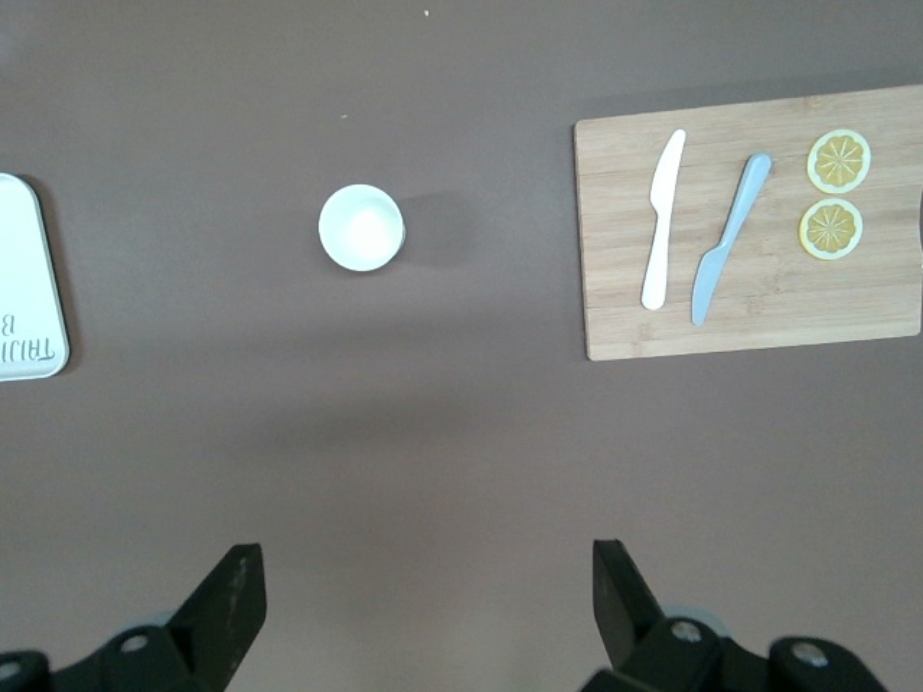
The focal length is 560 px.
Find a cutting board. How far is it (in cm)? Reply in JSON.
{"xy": [780, 296], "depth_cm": 55.4}
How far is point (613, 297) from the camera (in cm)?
56.3
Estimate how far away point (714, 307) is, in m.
0.558
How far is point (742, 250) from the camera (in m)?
0.548
